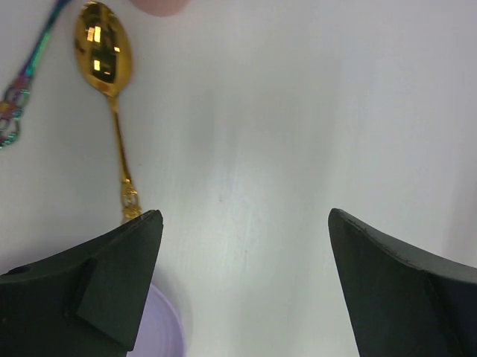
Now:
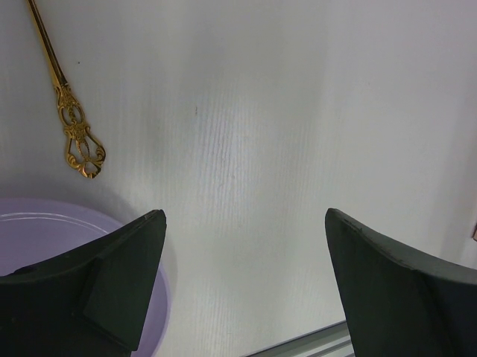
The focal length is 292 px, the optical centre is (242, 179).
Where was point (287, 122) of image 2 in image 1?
[292, 209]
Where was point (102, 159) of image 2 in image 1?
hidden
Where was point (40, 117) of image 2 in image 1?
[108, 202]
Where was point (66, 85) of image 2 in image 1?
[130, 180]
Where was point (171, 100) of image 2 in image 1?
[202, 191]
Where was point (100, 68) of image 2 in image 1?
[154, 169]
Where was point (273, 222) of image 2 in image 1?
[278, 293]
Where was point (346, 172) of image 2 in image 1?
hidden
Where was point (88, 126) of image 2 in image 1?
[139, 209]
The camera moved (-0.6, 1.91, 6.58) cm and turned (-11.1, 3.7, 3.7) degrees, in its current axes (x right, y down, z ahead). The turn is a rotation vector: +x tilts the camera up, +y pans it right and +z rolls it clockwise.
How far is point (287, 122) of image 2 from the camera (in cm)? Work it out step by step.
In image 1: (292, 209)
Lens distortion: small
Corrected for the turn = (292, 209) rotated by (11.1, -3.7, -3.7) degrees = (273, 150)
Shift in y = 150 - 122 = 28 px
Pixels from centre = 150 - 179 = -29 px
Depth = (focal length * move down - pixels from centre * move ahead) / shift = (292 * 1.91 - (-29) * 6.58) / 28 = (557.72 - (-190.82)) / 28 = 748.54 / 28 = 26.7 cm
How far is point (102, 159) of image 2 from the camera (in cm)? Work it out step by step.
In image 1: hidden, so can't triangulate
Depth ≈ 21.0 cm
